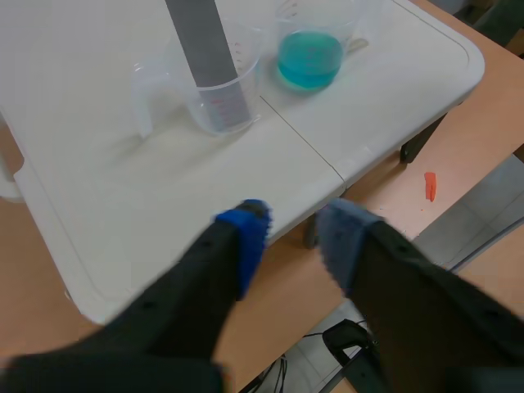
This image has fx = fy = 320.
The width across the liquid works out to 7.2 cm.
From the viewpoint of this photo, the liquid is 34.9 cm away.
